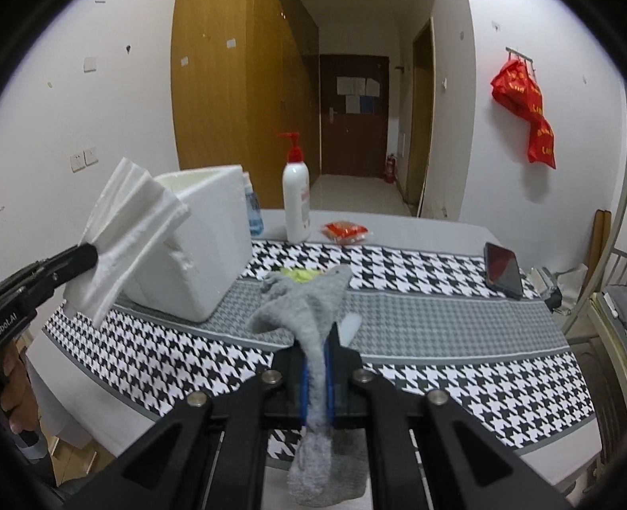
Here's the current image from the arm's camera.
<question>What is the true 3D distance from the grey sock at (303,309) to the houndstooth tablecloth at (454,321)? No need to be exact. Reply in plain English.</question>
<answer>Going straight from the grey sock at (303,309) to the houndstooth tablecloth at (454,321) covers 27 centimeters.</answer>
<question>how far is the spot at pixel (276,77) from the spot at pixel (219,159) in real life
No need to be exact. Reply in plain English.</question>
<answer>The segment joining the spot at pixel (219,159) and the spot at pixel (276,77) has a length of 85 centimeters.</answer>
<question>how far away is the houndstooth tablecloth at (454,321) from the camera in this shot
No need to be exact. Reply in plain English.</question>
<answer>Seen from the camera, the houndstooth tablecloth at (454,321) lies at a depth of 28 centimeters.</answer>
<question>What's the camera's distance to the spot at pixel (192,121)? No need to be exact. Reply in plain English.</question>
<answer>The camera sees the spot at pixel (192,121) at a depth of 130 centimeters.</answer>
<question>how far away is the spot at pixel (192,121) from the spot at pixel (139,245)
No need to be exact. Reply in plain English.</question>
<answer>From the spot at pixel (139,245) to the spot at pixel (192,121) it is 162 centimeters.</answer>
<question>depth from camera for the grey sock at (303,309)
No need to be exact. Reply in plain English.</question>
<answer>The camera depth at the grey sock at (303,309) is 10 centimeters.</answer>
